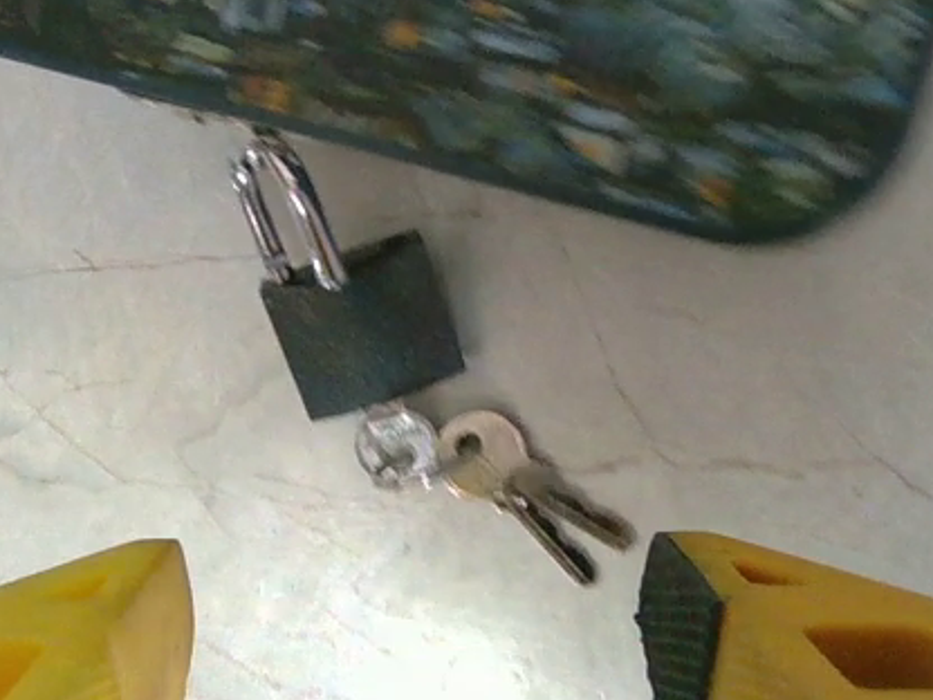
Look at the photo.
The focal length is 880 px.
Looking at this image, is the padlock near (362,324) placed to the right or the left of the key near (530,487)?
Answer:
left
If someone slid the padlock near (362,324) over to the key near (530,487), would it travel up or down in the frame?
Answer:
down
